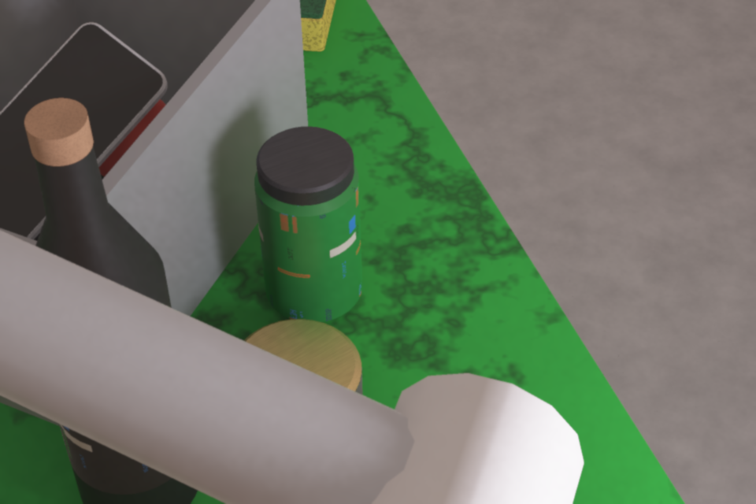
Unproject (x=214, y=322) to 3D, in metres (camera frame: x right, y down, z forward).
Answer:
(-0.113, 0.049, 1.003)

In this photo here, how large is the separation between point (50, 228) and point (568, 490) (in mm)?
321

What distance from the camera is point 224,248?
102.5cm

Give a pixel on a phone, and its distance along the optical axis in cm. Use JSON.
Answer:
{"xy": [90, 82], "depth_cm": 93.3}

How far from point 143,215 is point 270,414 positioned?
1.279 feet

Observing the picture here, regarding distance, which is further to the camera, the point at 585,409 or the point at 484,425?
the point at 585,409

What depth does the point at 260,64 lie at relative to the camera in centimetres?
98.8

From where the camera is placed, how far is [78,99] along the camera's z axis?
0.930 m

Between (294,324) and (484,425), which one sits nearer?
(484,425)

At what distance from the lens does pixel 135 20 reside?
42.91 inches

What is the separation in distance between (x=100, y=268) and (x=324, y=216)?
0.213m

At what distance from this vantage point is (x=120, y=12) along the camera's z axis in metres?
1.091

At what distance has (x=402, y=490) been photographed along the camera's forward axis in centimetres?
51.4

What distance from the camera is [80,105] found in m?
0.701

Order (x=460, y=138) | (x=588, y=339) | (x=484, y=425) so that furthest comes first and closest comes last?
(x=460, y=138)
(x=588, y=339)
(x=484, y=425)

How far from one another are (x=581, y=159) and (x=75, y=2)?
4.723 ft

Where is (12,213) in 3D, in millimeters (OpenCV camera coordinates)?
(-228, -24, 909)

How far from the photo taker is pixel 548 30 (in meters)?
2.665
